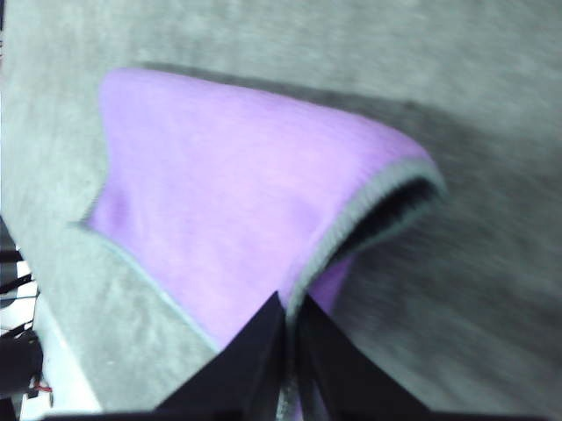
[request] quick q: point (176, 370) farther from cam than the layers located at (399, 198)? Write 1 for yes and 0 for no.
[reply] 1
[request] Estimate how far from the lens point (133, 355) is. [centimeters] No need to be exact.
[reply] 27 cm
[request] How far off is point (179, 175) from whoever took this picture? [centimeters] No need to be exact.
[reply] 21 cm
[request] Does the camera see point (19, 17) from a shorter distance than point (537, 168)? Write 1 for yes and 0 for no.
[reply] 0
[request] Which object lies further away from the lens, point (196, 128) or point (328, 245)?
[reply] Point (196, 128)
